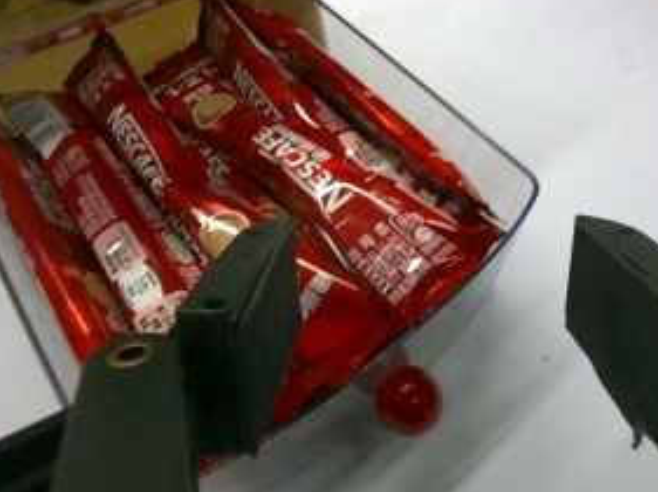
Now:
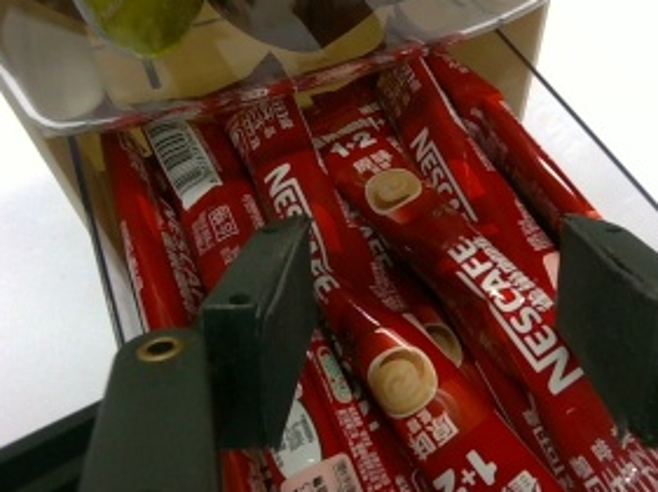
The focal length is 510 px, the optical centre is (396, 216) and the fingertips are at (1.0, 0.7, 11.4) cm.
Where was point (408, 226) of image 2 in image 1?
[225, 130]
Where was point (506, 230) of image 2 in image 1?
[305, 120]
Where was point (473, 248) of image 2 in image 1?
[271, 131]
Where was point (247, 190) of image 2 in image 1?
[97, 135]
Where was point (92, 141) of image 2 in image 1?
out of view
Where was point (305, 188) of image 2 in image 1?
[139, 120]
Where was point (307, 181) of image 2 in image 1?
[142, 114]
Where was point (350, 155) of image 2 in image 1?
[180, 94]
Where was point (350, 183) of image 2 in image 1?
[183, 115]
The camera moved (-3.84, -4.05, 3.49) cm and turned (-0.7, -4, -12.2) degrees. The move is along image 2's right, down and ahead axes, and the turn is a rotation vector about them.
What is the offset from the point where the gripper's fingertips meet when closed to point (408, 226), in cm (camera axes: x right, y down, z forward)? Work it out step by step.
Match in image 1: (225, 130)
Lens distortion: small
Without the rotation = (225, 130) rotated by (0.7, 4, 12.2) degrees = (285, 95)
Shift in y = 95 - 226 = -131 px
Pixels from centre = 95 - 216 = -121 px
Depth = (focal length * move down - pixels from centre * move ahead) / shift = (510 * (-4.05) - (-121) * 3.49) / (-131) = (-2065.5 - (-422.29)) / (-131) = -1643.21 / (-131) = 12.5 cm
Right of the camera = (x - centre x) * depth / focal length = (408 - 396) * 12.5 / 510 = 0.3 cm
Down from the camera = (y - centre y) * depth / focal length = (226 - 216) * 12.5 / 510 = 0.2 cm
From the fingertips = (right, down, depth) - fingertips = (0.3, 0.2, 12.5) - (1.0, 0.7, 11.4) = (-0.7, -0.5, 1.1) cm
Would the fingertips close on that exact spot? maybe
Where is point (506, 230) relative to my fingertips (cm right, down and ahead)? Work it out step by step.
Match in image 1: (305, 120)
Lens distortion: small
Without the rotation = (305, 120) rotated by (0.7, 4, 12.2) degrees = (364, 101)
Shift in x = 364 - 506 = -142 px
Pixels from centre = 364 - 396 = -32 px
Depth = (focal length * move right - pixels from centre * move ahead) / shift = (510 * (-3.84) - (-32) * 3.49) / (-142) = (-1958.4 - (-111.68)) / (-142) = -1846.72 / (-142) = 13.0 cm
Right of the camera = (x - centre x) * depth / focal length = (506 - 396) * 13.0 / 510 = 2.8 cm
Down from the camera = (y - centre y) * depth / focal length = (230 - 216) * 13.0 / 510 = 0.4 cm
From the fingertips = (right, down, depth) - fingertips = (2.8, 0.4, 13.0) - (1.0, 0.7, 11.4) = (1.8, -0.3, 1.6) cm
Would the fingertips close on that exact spot? no
